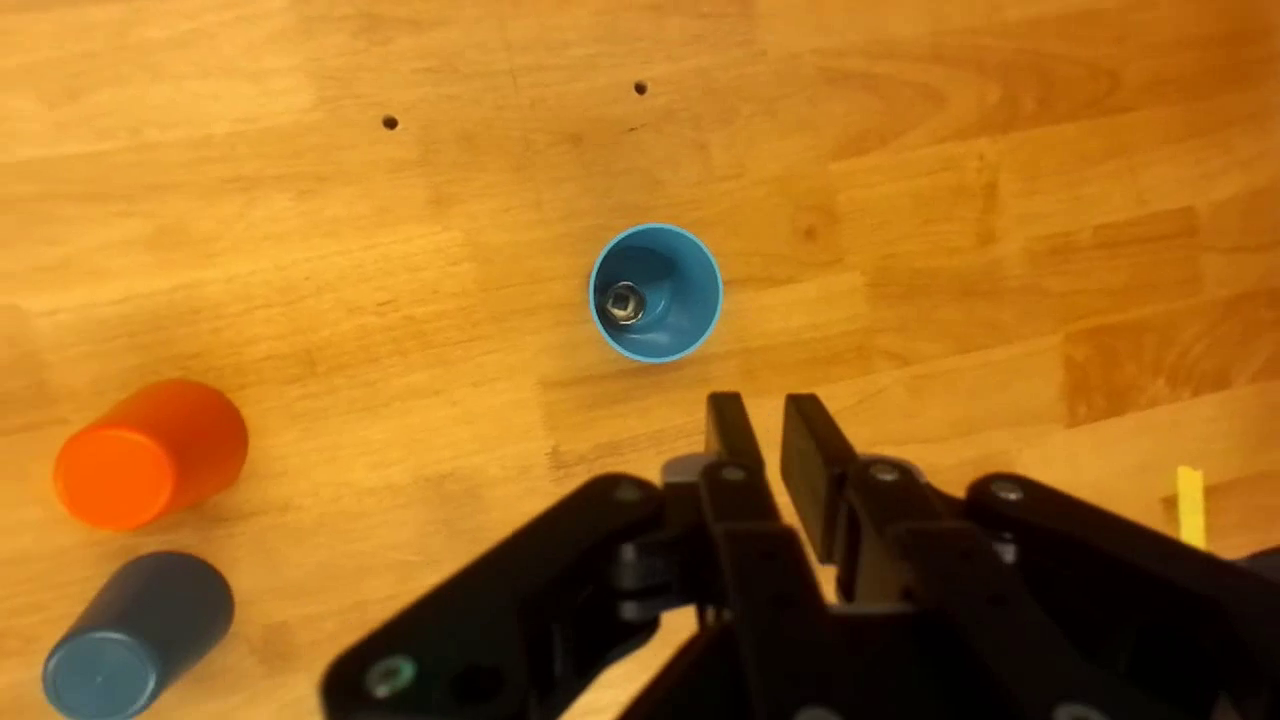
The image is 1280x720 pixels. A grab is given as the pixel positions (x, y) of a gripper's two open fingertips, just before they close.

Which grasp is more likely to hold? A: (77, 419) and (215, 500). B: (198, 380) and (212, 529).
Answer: A

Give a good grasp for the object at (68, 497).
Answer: [[104, 391], [196, 521]]

